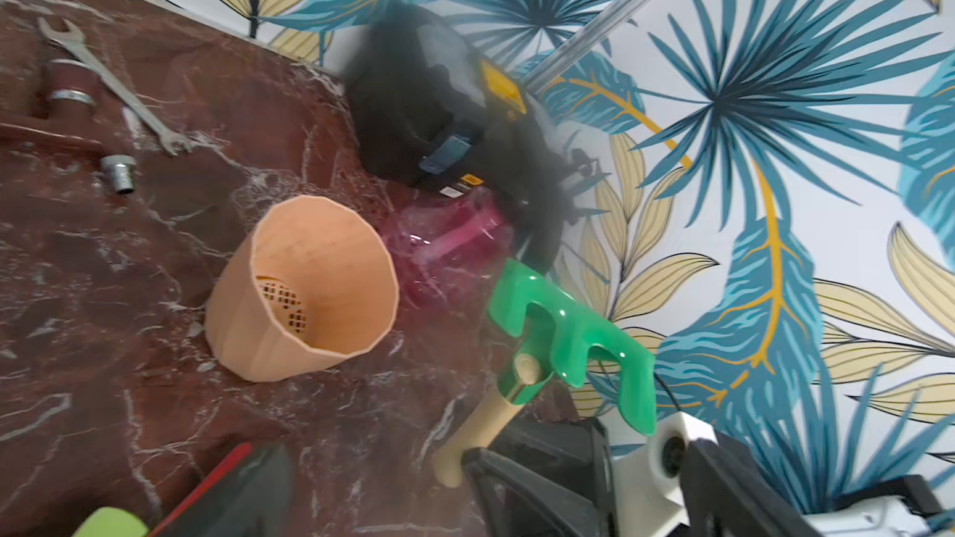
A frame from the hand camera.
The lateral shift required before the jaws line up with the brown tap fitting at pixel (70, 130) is 33.5cm left.
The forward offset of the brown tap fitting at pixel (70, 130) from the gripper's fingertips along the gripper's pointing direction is 27.0cm.
